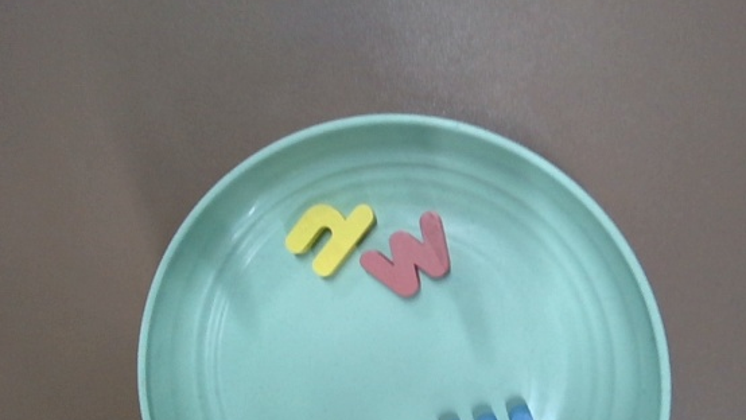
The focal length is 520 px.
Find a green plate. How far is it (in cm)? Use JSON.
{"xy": [317, 397], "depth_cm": 21.9}
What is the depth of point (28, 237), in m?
0.236
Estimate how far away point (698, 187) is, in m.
0.198
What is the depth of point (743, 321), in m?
0.200
